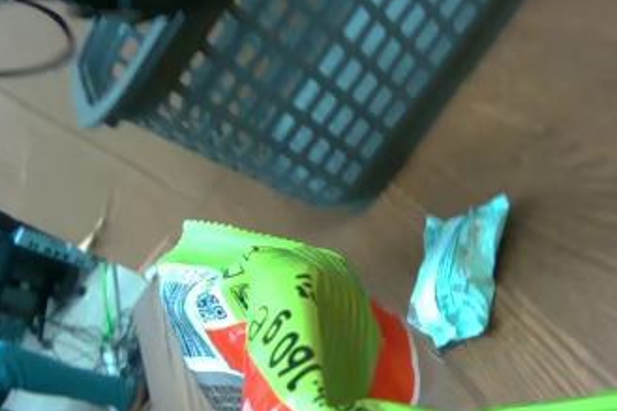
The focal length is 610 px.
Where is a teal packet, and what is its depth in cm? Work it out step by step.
Pixel: (456, 286)
Edge pixels: (442, 347), (469, 212)
Size in the image = √((469 - 442)² + (347 - 212)²) = 138 px
Actual size ≈ 10.6 cm
Distance from the camera = focal length × actual size / size in the image = 610 × 10.6 / 138 = 46.9 cm
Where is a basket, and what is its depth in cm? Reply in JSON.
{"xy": [295, 79], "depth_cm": 51.2}
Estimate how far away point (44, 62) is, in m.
0.786
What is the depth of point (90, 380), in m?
2.444
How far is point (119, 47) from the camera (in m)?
0.642
